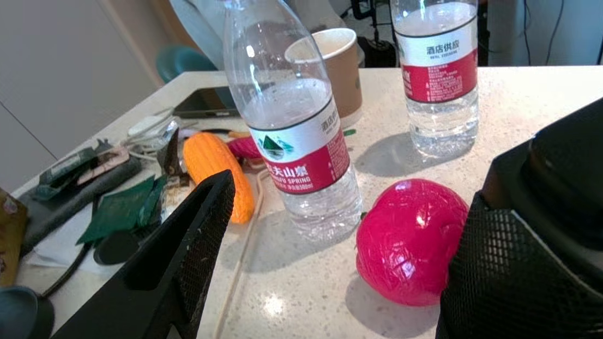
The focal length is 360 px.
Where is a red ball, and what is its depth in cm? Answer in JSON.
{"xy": [410, 239], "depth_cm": 20.2}
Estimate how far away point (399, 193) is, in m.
0.22
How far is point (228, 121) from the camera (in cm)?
51.4
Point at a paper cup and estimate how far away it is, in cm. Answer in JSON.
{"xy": [338, 65], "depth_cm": 37.0}
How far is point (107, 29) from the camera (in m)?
1.52
